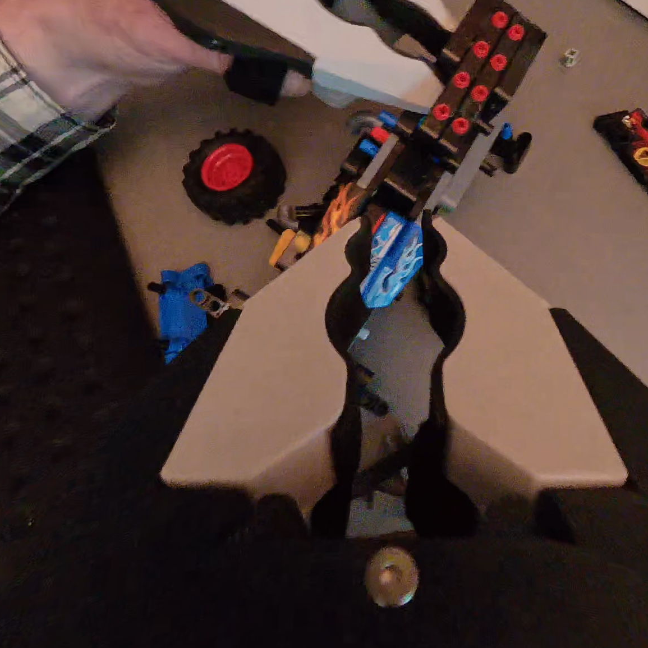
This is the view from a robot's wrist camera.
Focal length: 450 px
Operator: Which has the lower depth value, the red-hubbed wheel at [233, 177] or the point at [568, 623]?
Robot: Comparing the red-hubbed wheel at [233, 177] with the point at [568, 623], the nearer to the camera is the point at [568, 623].
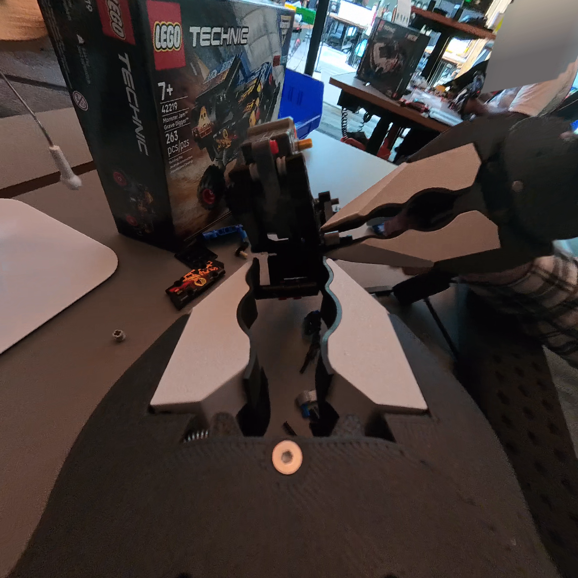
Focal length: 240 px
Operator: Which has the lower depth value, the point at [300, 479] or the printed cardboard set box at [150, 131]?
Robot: Comparing the point at [300, 479] with the printed cardboard set box at [150, 131], the nearer to the camera is the point at [300, 479].
